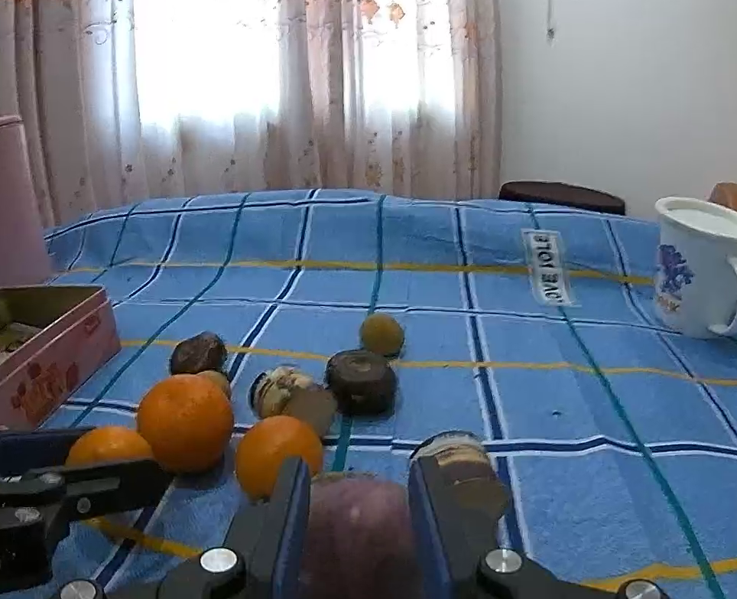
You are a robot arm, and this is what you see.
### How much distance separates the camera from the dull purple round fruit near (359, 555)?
10.6 centimeters or so.

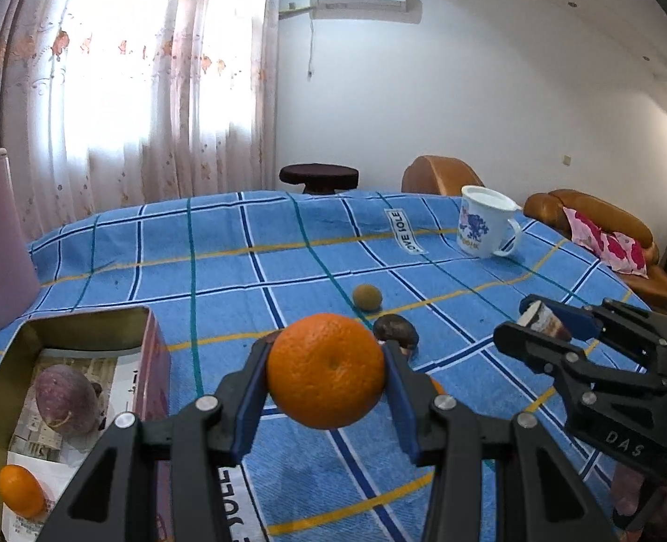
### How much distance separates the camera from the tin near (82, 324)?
16.4 centimeters or so.

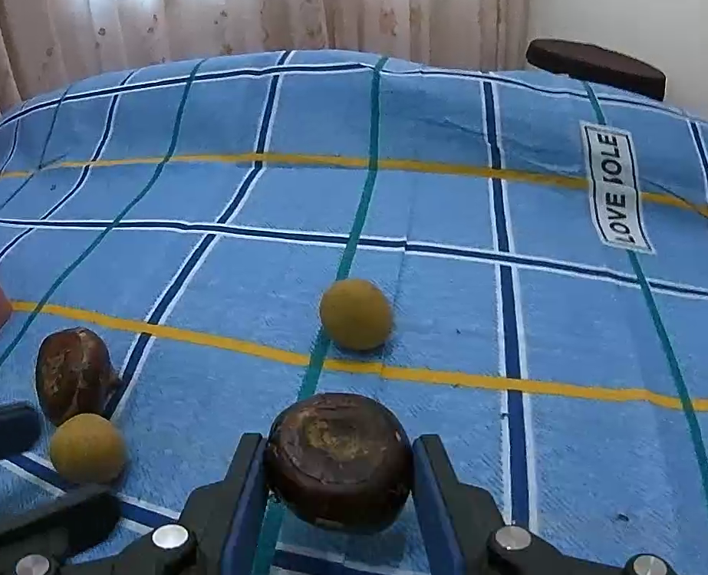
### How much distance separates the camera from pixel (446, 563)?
7.4 centimeters or so.

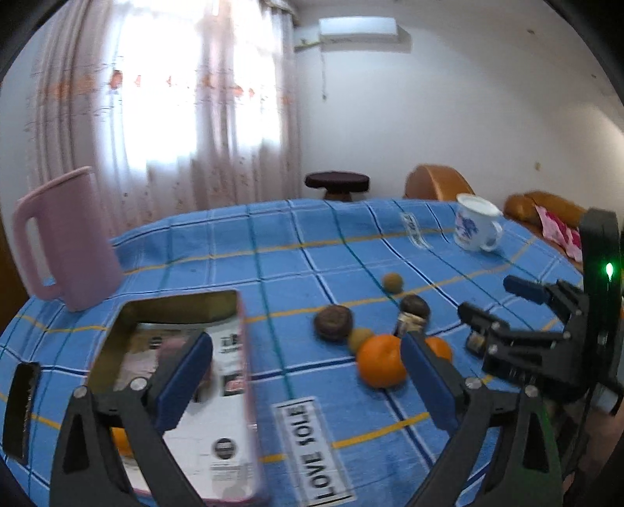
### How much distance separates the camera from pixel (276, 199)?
214.5 centimeters or so.

